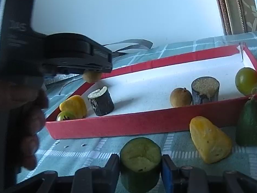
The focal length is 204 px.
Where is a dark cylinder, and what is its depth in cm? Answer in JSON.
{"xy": [101, 101], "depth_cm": 31.0}
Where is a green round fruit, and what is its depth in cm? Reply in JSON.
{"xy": [247, 81], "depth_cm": 22.6}
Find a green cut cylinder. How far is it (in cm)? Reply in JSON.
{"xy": [140, 167], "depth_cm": 12.4}
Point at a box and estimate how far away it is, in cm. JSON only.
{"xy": [160, 123], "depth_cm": 22.7}
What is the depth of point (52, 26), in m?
0.89
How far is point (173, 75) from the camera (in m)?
0.37
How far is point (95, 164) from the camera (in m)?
0.23
